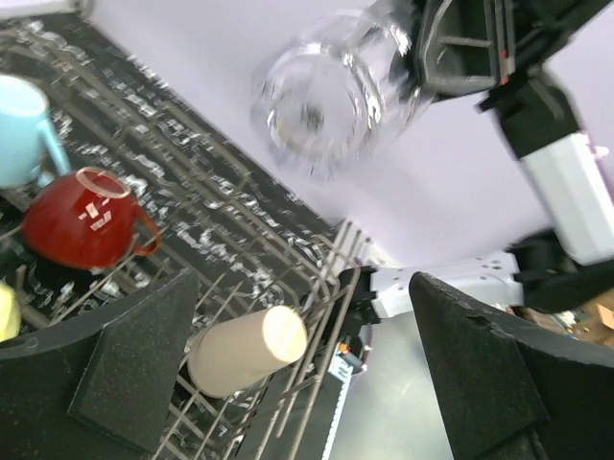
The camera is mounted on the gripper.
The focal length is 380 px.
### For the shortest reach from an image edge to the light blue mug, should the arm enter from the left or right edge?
left

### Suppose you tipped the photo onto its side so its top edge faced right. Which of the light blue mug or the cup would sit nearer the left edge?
the cup

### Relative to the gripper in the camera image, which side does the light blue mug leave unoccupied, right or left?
right

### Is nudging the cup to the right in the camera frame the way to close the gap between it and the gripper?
yes

